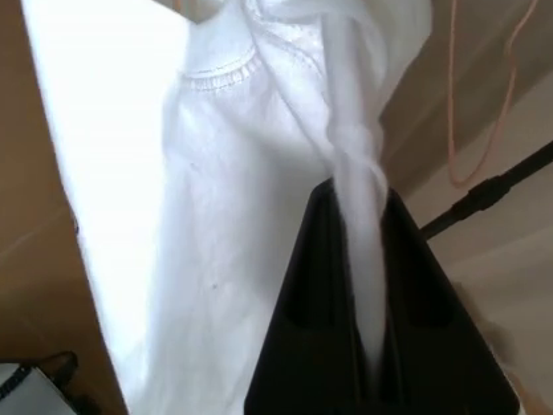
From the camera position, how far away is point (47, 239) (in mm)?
1143

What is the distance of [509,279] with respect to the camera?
3.268 ft

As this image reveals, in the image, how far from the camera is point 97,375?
1066 millimetres

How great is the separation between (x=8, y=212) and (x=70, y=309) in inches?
11.63

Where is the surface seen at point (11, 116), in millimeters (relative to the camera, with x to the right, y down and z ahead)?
(-716, -249, 1232)

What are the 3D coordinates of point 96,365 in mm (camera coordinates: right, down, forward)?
(-432, 383, 1072)

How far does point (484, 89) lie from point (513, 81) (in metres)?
0.06

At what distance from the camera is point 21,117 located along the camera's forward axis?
1.24m

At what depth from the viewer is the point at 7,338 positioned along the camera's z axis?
3.412ft

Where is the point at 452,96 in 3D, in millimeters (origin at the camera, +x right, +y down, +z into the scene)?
(353, -223, 822)

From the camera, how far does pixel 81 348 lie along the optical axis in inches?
42.37

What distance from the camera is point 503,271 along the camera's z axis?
99.8cm

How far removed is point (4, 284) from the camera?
1080 mm

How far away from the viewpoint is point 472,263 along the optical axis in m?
1.06

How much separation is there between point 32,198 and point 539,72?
3.927 ft

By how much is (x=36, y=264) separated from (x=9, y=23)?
28.67 inches

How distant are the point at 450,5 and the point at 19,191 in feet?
3.63

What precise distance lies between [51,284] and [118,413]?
0.35 m
